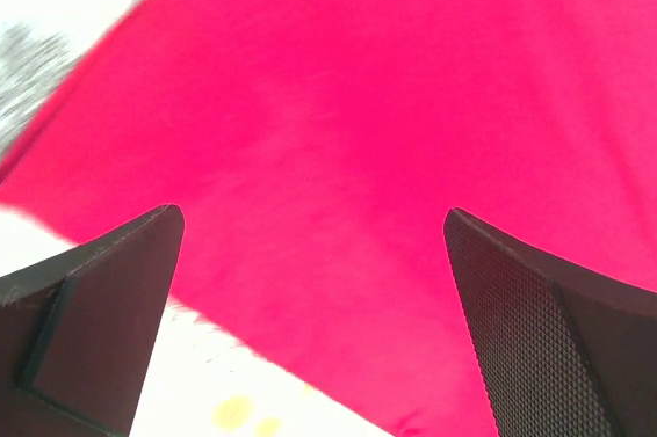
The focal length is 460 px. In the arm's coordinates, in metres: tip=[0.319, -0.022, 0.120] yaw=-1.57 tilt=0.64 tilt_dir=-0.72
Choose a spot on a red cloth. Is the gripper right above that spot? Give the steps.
Red cloth: pixel (392, 113)
Spot straight below the gripper: (219, 122)
Gap right in the picture ~ 0.110 m
Gap up in the picture ~ -0.009 m
Picture right, in the arm's axes = (cos(yaw), sin(yaw)) = (cos(-1.57), sin(-1.57)) = (0.001, -1.000)
Picture up, in the arm's axes = (-sin(yaw), cos(yaw)) = (1.000, 0.001)
Move = gap right * picture right + gap up * picture up = 0.110 * (0.001, -1.000) + (-0.009) * (1.000, 0.001) = (-0.009, -0.110) m
Target = tip + move = (0.319, -0.022) + (-0.009, -0.110) = (0.310, -0.132) m
Length of the move = sqrt((-0.009)**2 + (-0.110)**2) = 0.110 m
Lined up (within 0.02 m)? 0.110 >= 0.02, so no
